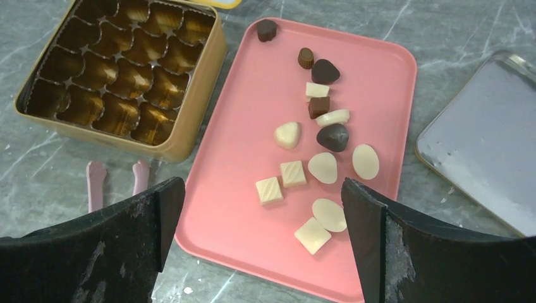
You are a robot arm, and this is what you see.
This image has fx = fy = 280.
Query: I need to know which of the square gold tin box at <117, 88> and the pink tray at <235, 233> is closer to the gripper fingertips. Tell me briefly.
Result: Closest is the pink tray.
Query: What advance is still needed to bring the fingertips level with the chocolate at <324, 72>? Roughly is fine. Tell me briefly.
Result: 0.20 metres along the approach axis.
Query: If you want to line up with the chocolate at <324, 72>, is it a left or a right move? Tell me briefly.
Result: I'm going with right.
